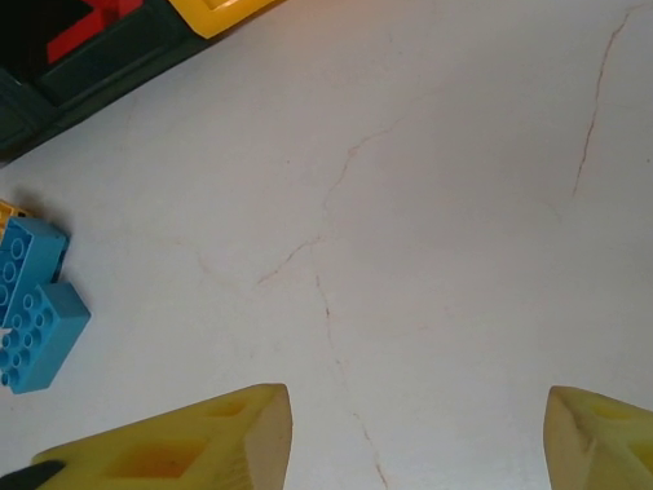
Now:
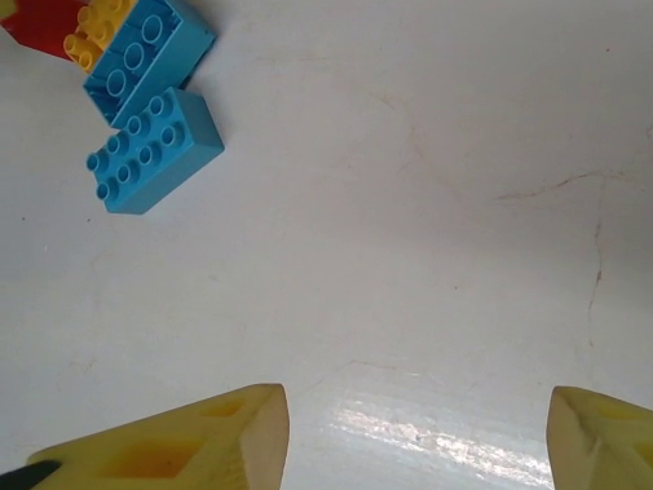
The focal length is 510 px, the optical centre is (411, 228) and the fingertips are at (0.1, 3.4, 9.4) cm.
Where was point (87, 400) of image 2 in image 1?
out of view
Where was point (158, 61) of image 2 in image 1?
[24, 269]
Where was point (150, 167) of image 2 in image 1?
[34, 348]
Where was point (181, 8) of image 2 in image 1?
[35, 227]
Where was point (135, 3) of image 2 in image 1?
[3, 234]
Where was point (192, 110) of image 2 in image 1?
[59, 296]
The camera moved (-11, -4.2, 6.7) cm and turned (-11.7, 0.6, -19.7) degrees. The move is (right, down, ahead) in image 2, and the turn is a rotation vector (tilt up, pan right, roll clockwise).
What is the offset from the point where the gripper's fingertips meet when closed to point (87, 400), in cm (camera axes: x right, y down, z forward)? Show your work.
Same point in image 1: out of view, so can't triangulate
Depth: about 28.0 cm
Right of the camera: about -18.0 cm
Down from the camera: about 9.5 cm
From the fingertips = (right, down, depth) - fingertips = (-18.0, 9.5, 28.0) - (0.1, 3.4, 9.4) = (-18.1, 6.1, 18.6) cm
Between the fingers? no
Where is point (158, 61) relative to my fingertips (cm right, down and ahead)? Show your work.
Same point in image 1: (24, 269)
Lens distortion: small
Without the rotation = (24, 269) rotated by (11.7, -0.6, 19.7) degrees = (31, 27)
Shift in x = 31 - 158 = -127 px
Pixels from centre = 31 - 411 = -380 px
Depth = (focal length * move right - pixels from centre * move ahead) / shift = (510 * (-11) - (-380) * 6.7) / (-127) = (-5610 - (-2546)) / (-127) = -3064 / (-127) = 24.1 cm
Right of the camera: about -12.1 cm
Down from the camera: about -8.0 cm
From the fingertips = (right, down, depth) - fingertips = (-12.1, -8.0, 24.1) - (0.1, 3.4, 9.4) = (-12.2, -11.4, 14.7) cm
Between the fingers? no
